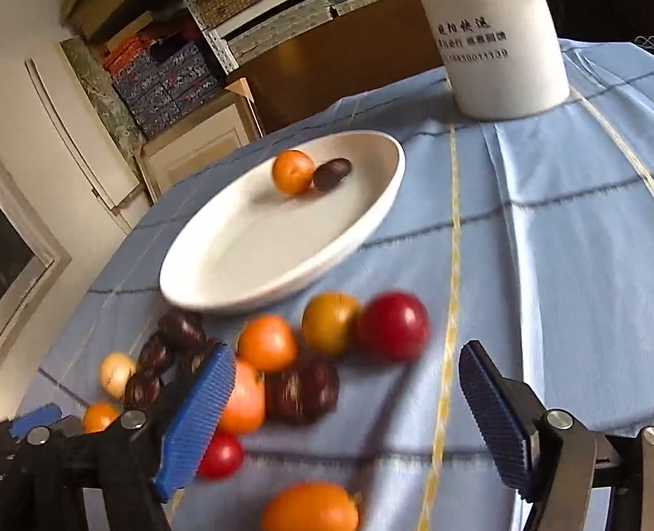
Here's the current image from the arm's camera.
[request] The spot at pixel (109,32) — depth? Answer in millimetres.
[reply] The depth is 1198 mm.
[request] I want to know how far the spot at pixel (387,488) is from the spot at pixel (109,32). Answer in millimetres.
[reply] They're about 1890 mm apart.
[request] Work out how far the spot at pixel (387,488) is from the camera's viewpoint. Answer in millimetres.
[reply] The spot at pixel (387,488) sits about 138 mm away.
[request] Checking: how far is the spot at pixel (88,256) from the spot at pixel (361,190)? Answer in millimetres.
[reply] Approximately 1368 mm.
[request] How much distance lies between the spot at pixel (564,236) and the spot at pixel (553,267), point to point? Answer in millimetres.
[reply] About 27 mm apart.
